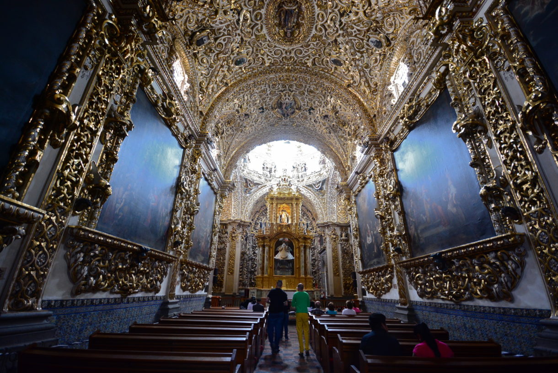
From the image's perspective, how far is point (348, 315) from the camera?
708 cm

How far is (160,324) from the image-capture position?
490cm

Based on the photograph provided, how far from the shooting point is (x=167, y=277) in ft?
22.2

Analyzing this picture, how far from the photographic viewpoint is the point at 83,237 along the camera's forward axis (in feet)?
11.8

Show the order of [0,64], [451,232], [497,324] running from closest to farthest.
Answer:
1. [0,64]
2. [497,324]
3. [451,232]

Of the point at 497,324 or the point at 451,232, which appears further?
the point at 451,232

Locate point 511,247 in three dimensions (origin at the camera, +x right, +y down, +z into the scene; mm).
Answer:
(3312, 863, 3625)

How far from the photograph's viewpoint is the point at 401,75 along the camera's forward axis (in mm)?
7805

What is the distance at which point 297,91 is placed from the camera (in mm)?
10914

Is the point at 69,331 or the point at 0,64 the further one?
the point at 69,331

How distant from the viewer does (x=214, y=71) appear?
8.80 m

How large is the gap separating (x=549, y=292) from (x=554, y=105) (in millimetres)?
2278

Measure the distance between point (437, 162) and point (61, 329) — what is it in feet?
23.5

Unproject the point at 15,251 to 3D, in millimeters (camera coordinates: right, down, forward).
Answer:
(-2858, 708, 2764)

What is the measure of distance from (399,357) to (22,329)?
12.5 ft

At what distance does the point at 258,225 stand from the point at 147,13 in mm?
18158

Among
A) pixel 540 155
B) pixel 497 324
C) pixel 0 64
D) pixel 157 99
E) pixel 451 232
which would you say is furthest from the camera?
pixel 157 99

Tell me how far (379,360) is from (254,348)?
3.10 meters

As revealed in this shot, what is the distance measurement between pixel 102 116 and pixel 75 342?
10.8 feet

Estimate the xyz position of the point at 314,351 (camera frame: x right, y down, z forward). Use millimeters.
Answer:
(912, 4255, 6551)

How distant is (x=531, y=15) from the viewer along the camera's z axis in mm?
3570

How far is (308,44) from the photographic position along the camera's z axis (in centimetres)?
897

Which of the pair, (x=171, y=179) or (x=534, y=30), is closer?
(x=534, y=30)
